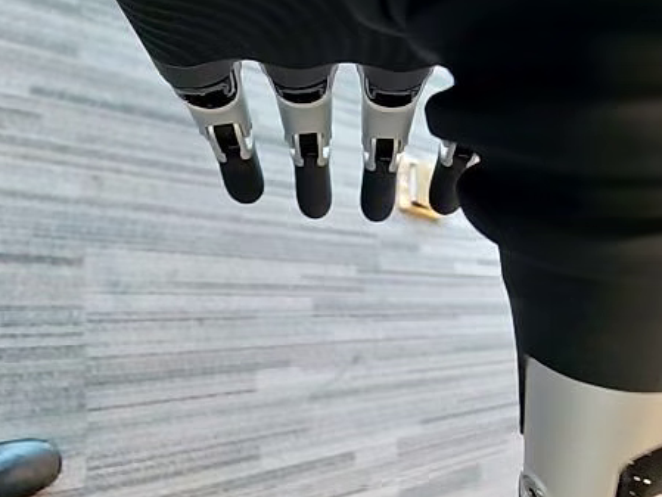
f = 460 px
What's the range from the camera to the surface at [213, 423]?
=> 62.0 centimeters
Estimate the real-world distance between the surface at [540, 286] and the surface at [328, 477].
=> 73.4 centimeters
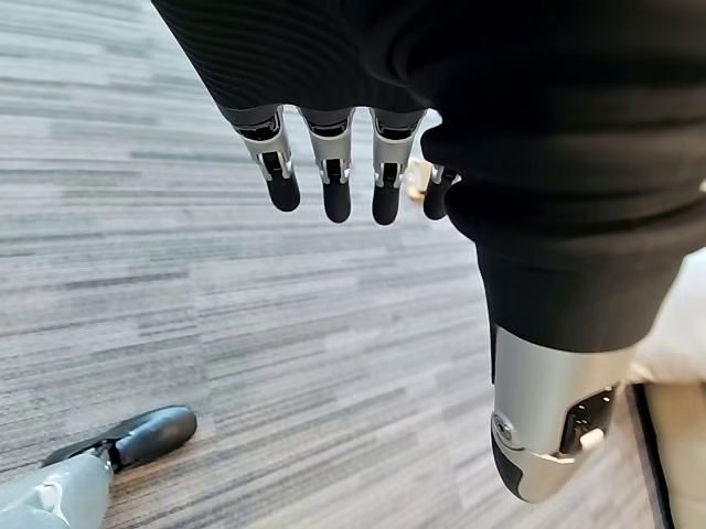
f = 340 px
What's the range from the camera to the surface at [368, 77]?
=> 7.7 centimeters
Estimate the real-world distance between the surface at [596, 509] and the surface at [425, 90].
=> 141.8 centimeters
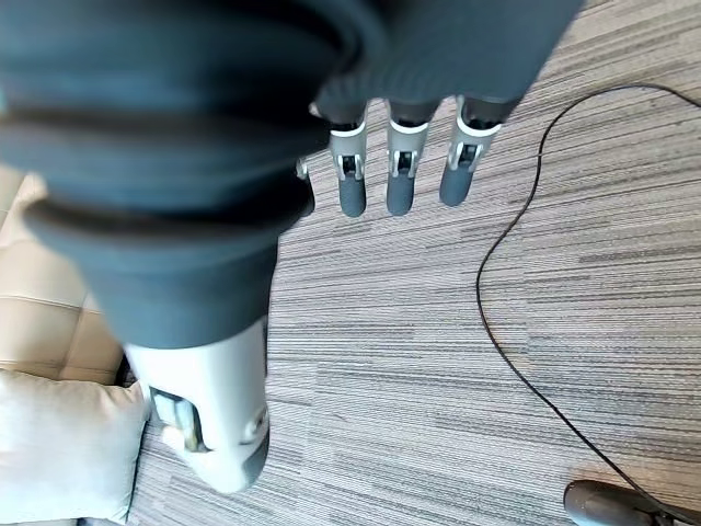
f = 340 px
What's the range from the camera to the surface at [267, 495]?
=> 79.3 centimeters
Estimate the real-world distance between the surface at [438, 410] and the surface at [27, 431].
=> 105.2 centimeters
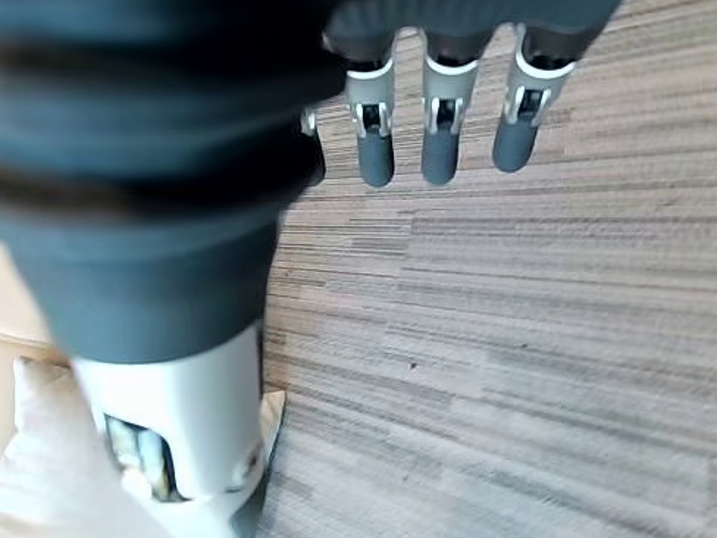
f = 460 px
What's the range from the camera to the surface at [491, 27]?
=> 7.7 centimeters
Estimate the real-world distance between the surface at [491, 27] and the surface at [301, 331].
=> 79.2 centimeters
